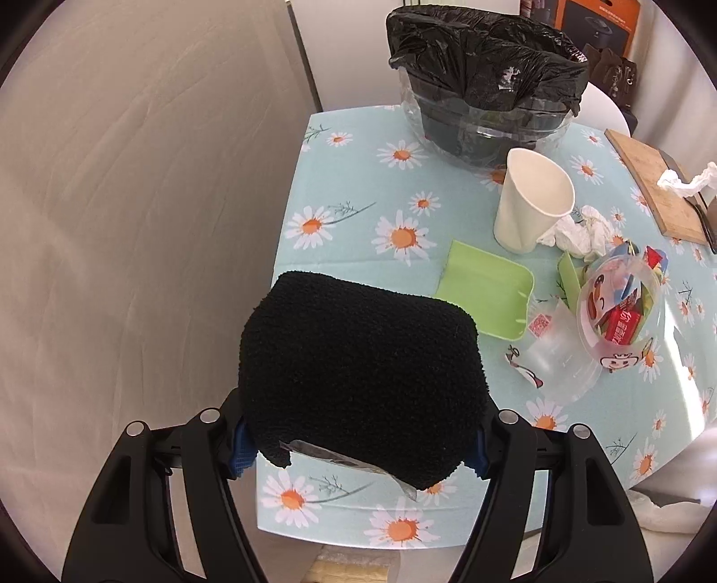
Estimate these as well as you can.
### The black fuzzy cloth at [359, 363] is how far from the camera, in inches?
2.7 in

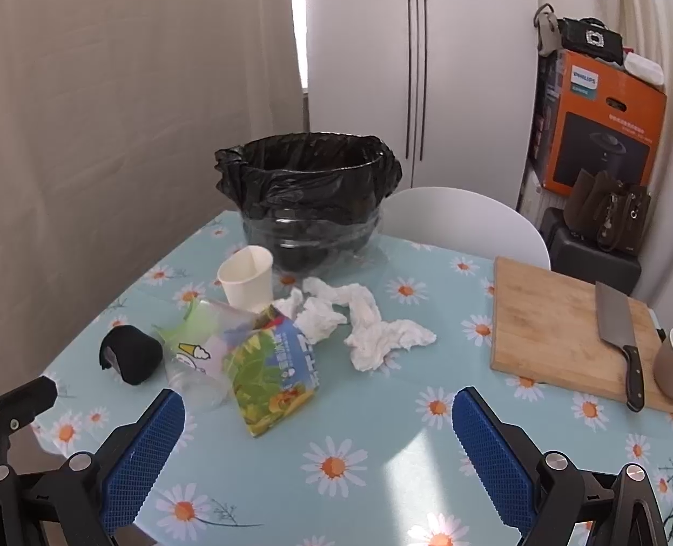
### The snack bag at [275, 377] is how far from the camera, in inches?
11.7 in

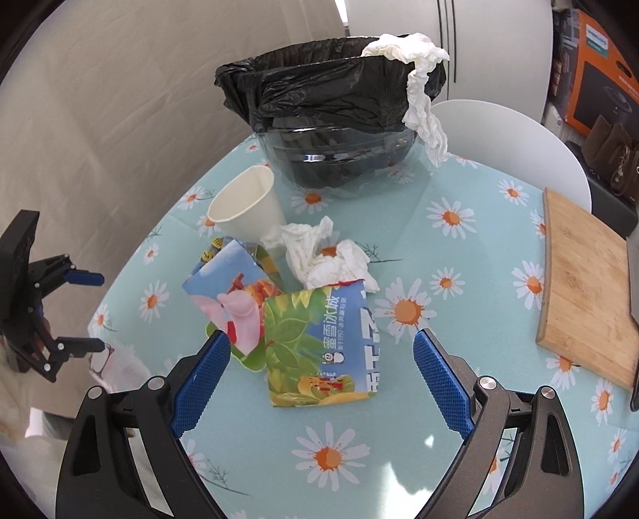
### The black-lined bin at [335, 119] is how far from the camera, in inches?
7.6 in

